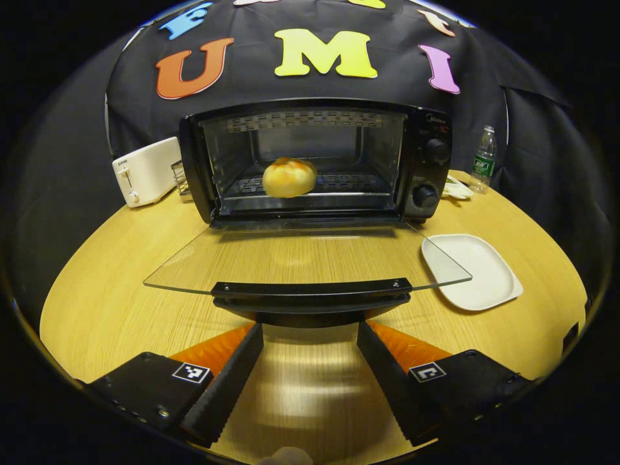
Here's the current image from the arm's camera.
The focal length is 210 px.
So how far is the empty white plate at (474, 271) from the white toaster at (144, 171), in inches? about 23.8 in
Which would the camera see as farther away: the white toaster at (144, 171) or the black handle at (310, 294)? the white toaster
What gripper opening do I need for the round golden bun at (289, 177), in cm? about 6.3 cm
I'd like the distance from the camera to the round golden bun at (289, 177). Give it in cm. about 22.1 cm
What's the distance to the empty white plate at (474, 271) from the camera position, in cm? about 19.0 cm
